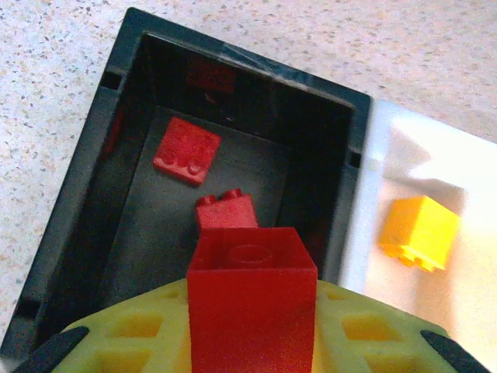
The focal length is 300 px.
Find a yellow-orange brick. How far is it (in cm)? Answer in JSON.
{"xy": [420, 228], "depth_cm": 19.8}
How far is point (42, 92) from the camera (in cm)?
18.7
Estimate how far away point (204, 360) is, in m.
0.060
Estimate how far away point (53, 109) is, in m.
0.187
